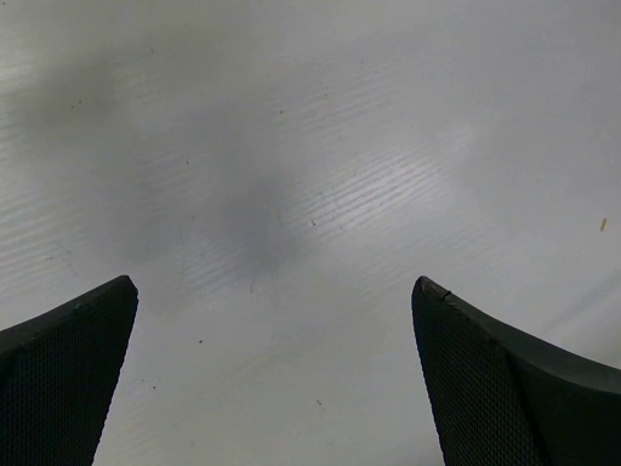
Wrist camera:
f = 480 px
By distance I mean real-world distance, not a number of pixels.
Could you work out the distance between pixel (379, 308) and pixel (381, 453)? 12.6 cm.
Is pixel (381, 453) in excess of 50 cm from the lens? No.
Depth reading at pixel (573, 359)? 8.7 cm.
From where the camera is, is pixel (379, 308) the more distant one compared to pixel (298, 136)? Yes.
